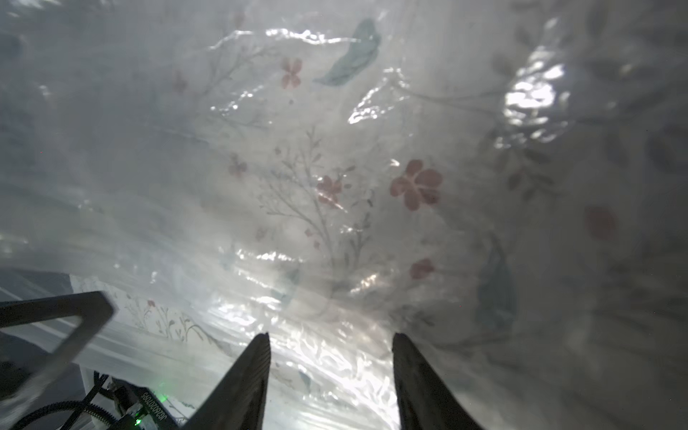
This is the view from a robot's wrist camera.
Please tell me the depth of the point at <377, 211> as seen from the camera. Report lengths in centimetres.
About 9.6 cm from the camera.
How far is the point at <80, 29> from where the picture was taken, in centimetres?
The camera is 18.8 cm from the point at <80, 29>.
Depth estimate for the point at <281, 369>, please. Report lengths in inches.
Depth: 5.5 in.
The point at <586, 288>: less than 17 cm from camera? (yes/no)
Yes.
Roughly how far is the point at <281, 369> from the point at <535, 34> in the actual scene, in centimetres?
About 17.3 cm apart.
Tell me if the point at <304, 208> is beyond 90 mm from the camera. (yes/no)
Yes.
